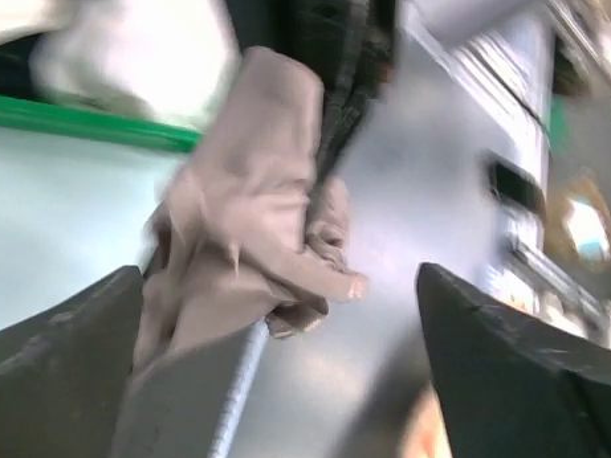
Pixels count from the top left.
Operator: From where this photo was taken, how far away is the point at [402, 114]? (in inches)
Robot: 29.0 in
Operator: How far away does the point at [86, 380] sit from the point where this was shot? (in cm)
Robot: 10.3 cm
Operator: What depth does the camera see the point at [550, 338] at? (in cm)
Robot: 9.4 cm
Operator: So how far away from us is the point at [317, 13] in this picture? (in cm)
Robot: 17.6 cm
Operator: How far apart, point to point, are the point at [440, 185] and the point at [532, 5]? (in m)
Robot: 0.292 m
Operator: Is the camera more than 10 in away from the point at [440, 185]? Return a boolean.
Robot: true
